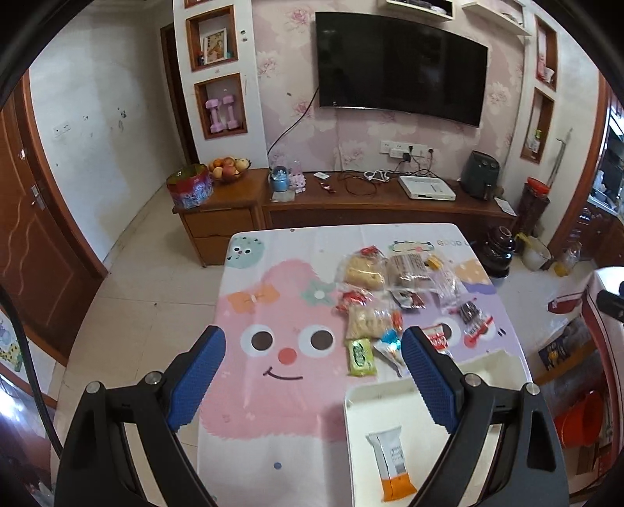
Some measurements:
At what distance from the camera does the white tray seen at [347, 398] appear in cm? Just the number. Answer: 28.7
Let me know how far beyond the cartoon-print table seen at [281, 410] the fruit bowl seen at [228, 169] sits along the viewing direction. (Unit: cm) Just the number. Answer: 85.5
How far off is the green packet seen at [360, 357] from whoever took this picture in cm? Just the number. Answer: 38.5
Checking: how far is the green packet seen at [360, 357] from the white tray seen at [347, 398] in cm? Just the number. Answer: 10.6
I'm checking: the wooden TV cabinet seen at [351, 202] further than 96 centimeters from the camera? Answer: Yes.
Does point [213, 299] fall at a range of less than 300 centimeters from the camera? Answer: Yes.
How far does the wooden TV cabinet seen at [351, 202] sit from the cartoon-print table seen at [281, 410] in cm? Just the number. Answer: 113.2
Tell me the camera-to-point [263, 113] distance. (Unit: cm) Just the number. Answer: 124.8
